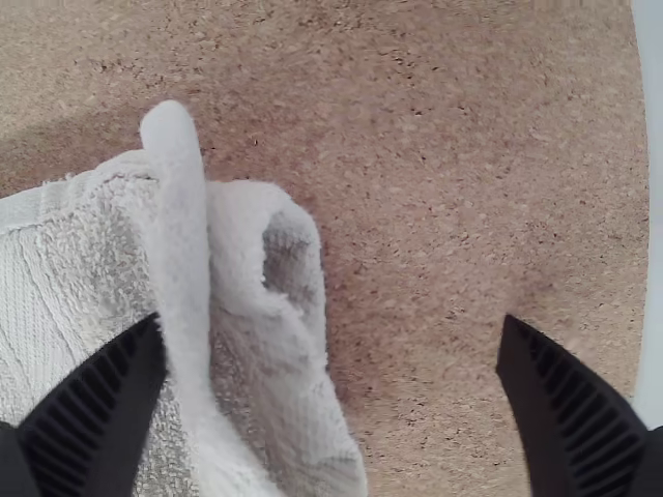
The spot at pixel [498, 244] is 0 in above the work surface.
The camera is 5 in above the work surface.
